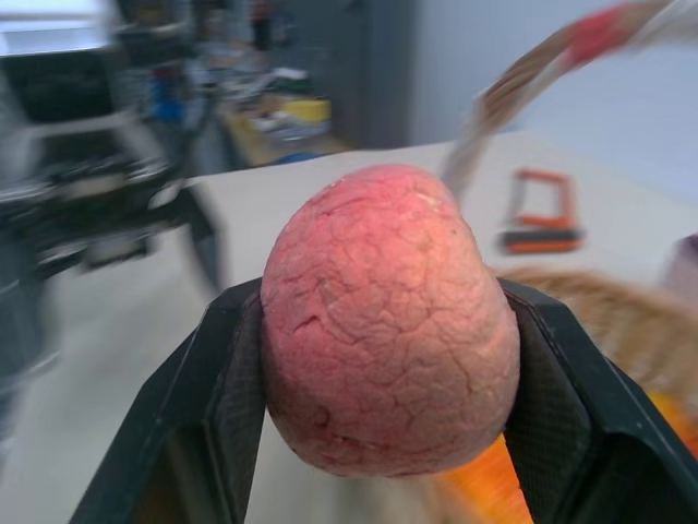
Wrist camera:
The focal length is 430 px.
- please estimate depth for the spot at [304, 250]
No need to be exact.
- Maybe 8 centimetres.
- From this vantage point, how far off is the peach located at [387, 317]? No need to be exact.
- It's 7 centimetres away.
- Of the spot at [651, 383] and the spot at [572, 495], which sits deeper in the scene?
- The farther one is the spot at [651, 383].
- Distance from the peach located at [387, 317] to the spot at [544, 384]? No need to be exact.
- It comes to 3 centimetres.
- What's the z-distance of the spot at [316, 224] from the camera? No need to be exact.
- The spot at [316, 224] sits about 8 centimetres away.
- Could you estimate how far the spot at [401, 307] is from the camera? No need to be exact.
- Roughly 7 centimetres from the viewpoint.
- please estimate depth for the spot at [544, 384]
No need to be exact.
- Roughly 7 centimetres from the viewpoint.
- how far away is the spot at [651, 383] from the spot at [401, 203]
No need to be exact.
- That's roughly 27 centimetres.
